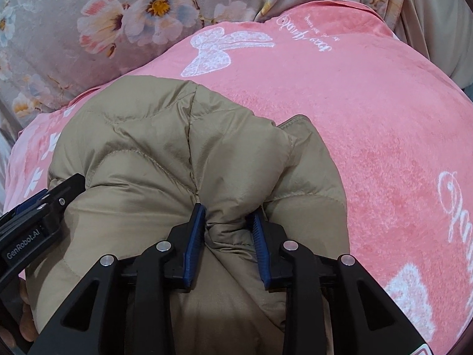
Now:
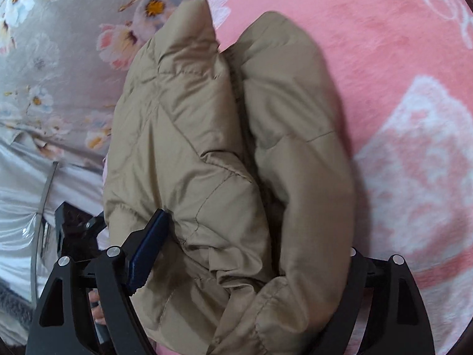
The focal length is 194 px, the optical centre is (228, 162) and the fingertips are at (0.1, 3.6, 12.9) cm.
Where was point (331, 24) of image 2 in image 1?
[355, 172]
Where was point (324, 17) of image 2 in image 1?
[350, 157]
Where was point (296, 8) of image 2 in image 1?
[319, 122]
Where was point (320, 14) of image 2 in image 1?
[347, 151]
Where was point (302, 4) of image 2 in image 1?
[327, 122]
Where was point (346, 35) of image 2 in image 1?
[368, 198]
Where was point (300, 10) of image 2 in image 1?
[324, 128]
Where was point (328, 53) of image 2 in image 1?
[349, 212]
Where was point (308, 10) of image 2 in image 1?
[335, 135]
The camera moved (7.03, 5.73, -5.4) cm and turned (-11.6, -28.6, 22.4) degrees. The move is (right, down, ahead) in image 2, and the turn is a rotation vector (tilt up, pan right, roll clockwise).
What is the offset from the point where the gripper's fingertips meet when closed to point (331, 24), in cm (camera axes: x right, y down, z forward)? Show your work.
Same point in image 1: (355, 172)
Lens distortion: large, but it has little effect on this depth
Without the rotation = (355, 172) rotated by (11.6, 28.6, -22.4) degrees = (580, 3)
Parallax in x = 580 - 331 = 249 px
Pixels from centre = 580 - 228 = 352 px
Depth = (focal length × move right - pixels from centre × move ahead) / parallax = (194 × 7.03 - 352 × (-5.4)) / 249 = (1363.82 - (-1900.8)) / 249 = 3264.62 / 249 = 13.1 cm
Right of the camera ≈ 9.9 cm
Down from the camera ≈ -13.3 cm
Offset = (right, down, depth) - fingertips = (9.9, -13.3, 13.1) - (0.1, 3.6, 12.9) = (9.8, -16.9, 0.2) cm
Would the fingertips close on that exact spot? no
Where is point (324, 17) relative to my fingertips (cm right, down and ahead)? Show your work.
Same point in image 1: (350, 157)
Lens distortion: large, but it has little effect on this depth
Without the rotation = (350, 157) rotated by (11.6, 28.6, -22.4) degrees = (557, -18)
Parallax in x = 557 - 324 = 233 px
Pixels from centre = 557 - 228 = 329 px
Depth = (focal length × move right - pixels from centre × move ahead) / parallax = (194 × 7.03 - 329 × (-5.4)) / 233 = (1363.82 - (-1776.6)) / 233 = 3140.42 / 233 = 13.5 cm
Right of the camera ≈ 9.6 cm
Down from the camera ≈ -14.6 cm
Offset = (right, down, depth) - fingertips = (9.6, -14.6, 13.5) - (0.1, 3.6, 12.9) = (9.5, -18.2, 0.6) cm
Would the fingertips close on that exact spot? no
